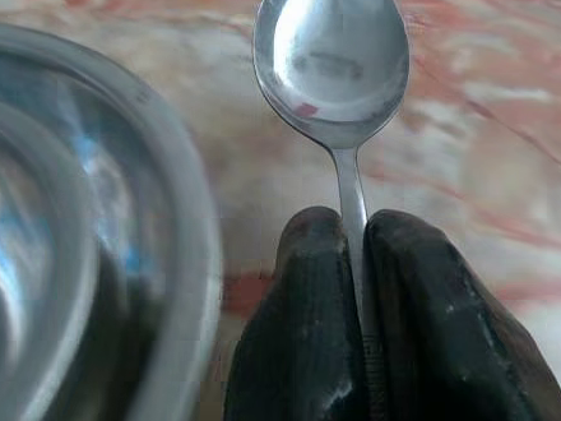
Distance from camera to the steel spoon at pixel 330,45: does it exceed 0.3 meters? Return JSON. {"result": false}
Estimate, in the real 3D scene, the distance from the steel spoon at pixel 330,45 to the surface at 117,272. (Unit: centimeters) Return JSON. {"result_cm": 7.8}
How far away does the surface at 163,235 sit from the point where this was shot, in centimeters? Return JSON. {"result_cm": 10.1}
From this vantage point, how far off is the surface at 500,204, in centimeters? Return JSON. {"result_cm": 16.4}
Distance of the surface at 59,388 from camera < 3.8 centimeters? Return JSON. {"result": false}
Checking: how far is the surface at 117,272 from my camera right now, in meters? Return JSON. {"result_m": 0.099}
